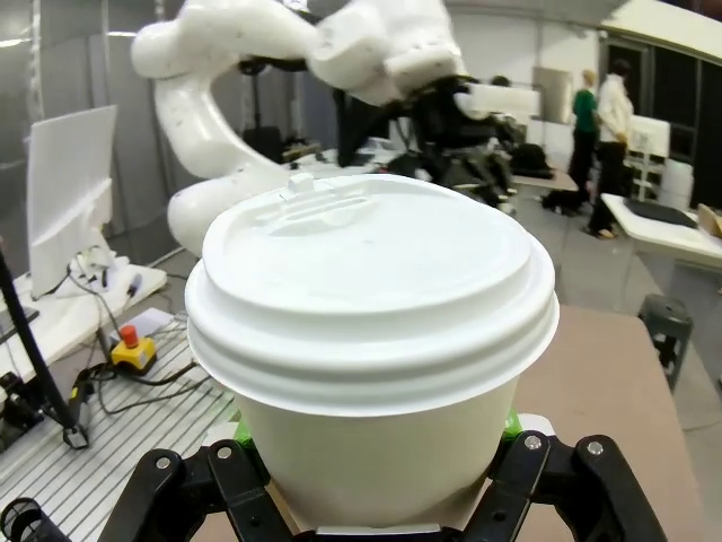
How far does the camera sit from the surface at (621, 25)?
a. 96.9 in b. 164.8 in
b
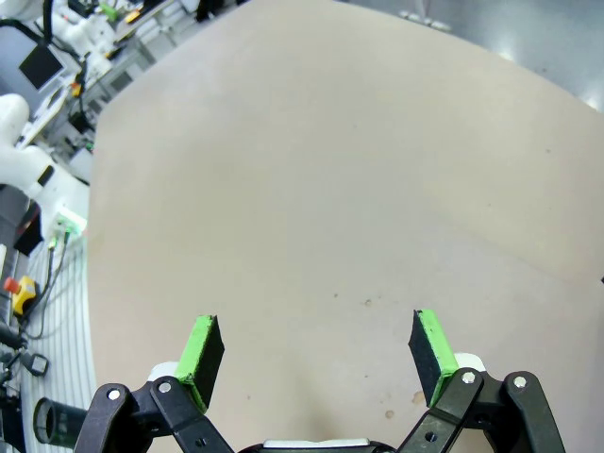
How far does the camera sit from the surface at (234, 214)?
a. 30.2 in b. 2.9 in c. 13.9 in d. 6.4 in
c
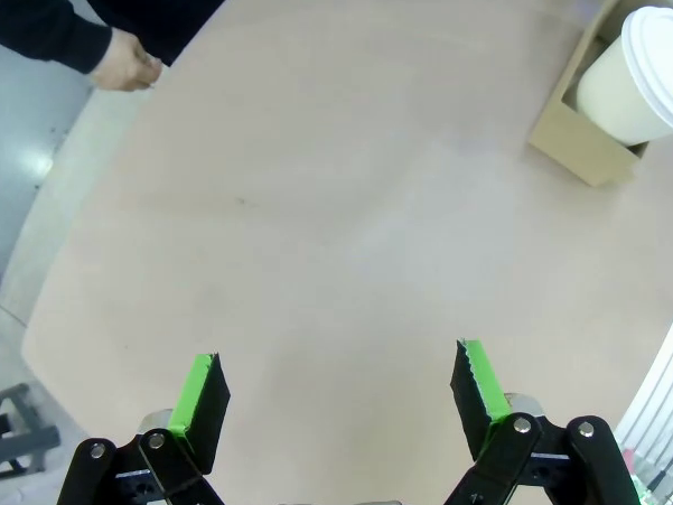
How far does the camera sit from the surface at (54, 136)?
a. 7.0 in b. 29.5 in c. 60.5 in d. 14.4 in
c
